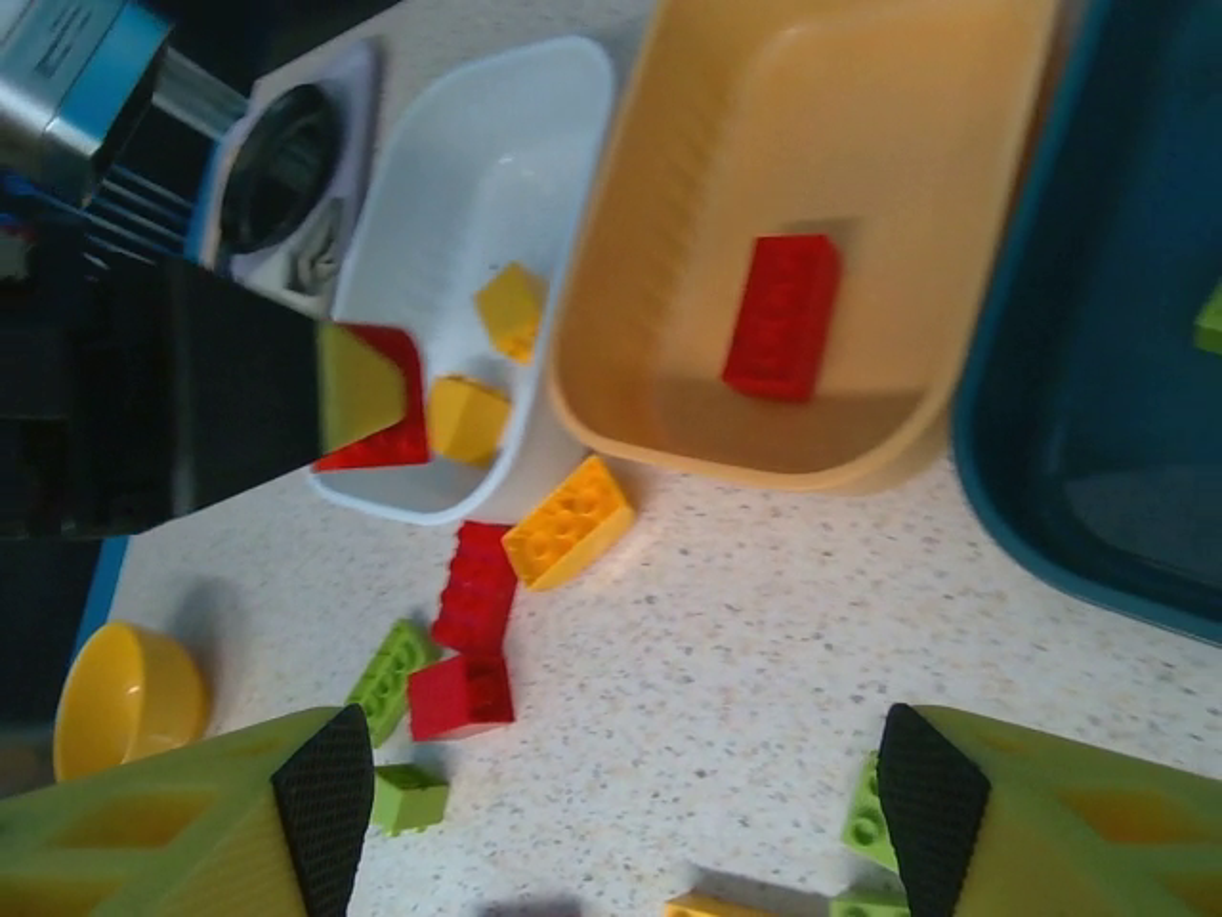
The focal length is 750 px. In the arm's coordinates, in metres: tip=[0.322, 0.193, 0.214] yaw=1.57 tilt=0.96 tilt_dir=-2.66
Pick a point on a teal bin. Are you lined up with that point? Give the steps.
Teal bin: at (1127, 383)
Spot straight below the gripper: (954, 737)
Error right in the image: about 0.073 m
Error up in the image: about 0.110 m
Image right, in the arm's axes = (cos(yaw), sin(yaw)) = (cos(1.57), sin(1.57)) = (0.001, 1.000)
Image up, in the arm's axes = (-sin(yaw), cos(yaw)) = (-1.000, 0.001)
Move = error right * image right + error up * image up = 0.073 * (0.001, 1.000) + 0.110 * (-1.000, 0.001) = (-0.110, 0.073) m
New position = tip + move = (0.322, 0.193) + (-0.110, 0.073) = (0.212, 0.266) m
Distance to move = sqrt((-0.110)^2 + 0.073^2) = 0.132 m
Lined up (within 0.02 m)? 0.132 >= 0.02, so no
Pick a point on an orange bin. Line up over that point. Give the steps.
Orange bin: at (841, 115)
Spot straight below the gripper: (954, 737)
Error right in the image: about -0.004 m
Error up in the image: about 0.261 m
Image right, in the arm's axes = (cos(yaw), sin(yaw)) = (cos(1.57), sin(1.57)) = (0.001, 1.000)
Image up, in the arm's axes = (-sin(yaw), cos(yaw)) = (-1.000, 0.001)
Move = error right * image right + error up * image up = -0.004 * (0.001, 1.000) + 0.261 * (-1.000, 0.001) = (-0.261, -0.004) m
New position = tip + move = (0.322, 0.193) + (-0.261, -0.004) = (0.061, 0.189) m
Distance to move = sqrt((-0.261)^2 + (-0.004)^2) = 0.261 m
Lined up before moving (within 0.02 m)? 0.261 >= 0.02, so no
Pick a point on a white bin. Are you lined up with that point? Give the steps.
White bin: at (518, 134)
Spot straight below the gripper: (954, 737)
Error right in the image: about -0.183 m
Error up in the image: about 0.336 m
Image right, in the arm's axes = (cos(yaw), sin(yaw)) = (cos(1.57), sin(1.57)) = (0.001, 1.000)
Image up, in the arm's axes = (-sin(yaw), cos(yaw)) = (-1.000, 0.001)
Move = error right * image right + error up * image up = -0.183 * (0.001, 1.000) + 0.336 * (-1.000, 0.001) = (-0.336, -0.183) m
New position = tip + move = (0.322, 0.193) + (-0.336, -0.183) = (-0.014, 0.010) m
Distance to move = sqrt((-0.336)^2 + (-0.183)^2) = 0.383 m
Lined up (within 0.02 m)? 0.383 >= 0.02, so no
